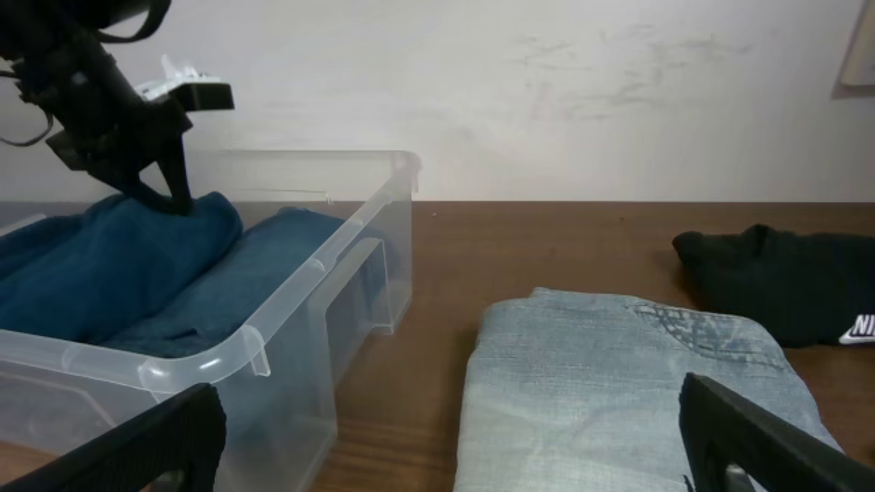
In which lateral direction, left or right, does the container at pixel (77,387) sit relative to the gripper? Use a full sentence. To reach the container, the hand has to go left.
In which lateral direction, left or right, does the teal garment at pixel (99,265) sit relative to the gripper? Use a full sentence. To reach the teal garment at pixel (99,265), the hand has to go left.
In which lateral direction, left or right, does the grey jeans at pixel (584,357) sit relative to the gripper? Use a full sentence. To reach the grey jeans, the hand has to go right.
How much reach is still needed along the approach axis to get level with the container, in centimeters? A rough figure will do. Use a full sentence. Ignoring sideways offset, the container is ahead of the fingertips along the gripper's axis by 8 centimetres.
Please estimate how far the grey jeans lies ahead of the gripper tips along its pointing axis. [centimeters] A rough figure will do. Use a full sentence. The fingertips would come level with the grey jeans after a forward move of 15 centimetres.
Forward distance along the gripper's axis, fingertips to the teal garment at pixel (99,265), in centimeters? A rough figure will do. Use a full sentence. The forward offset of the teal garment at pixel (99,265) from the gripper's fingertips along the approach axis is 23 centimetres.
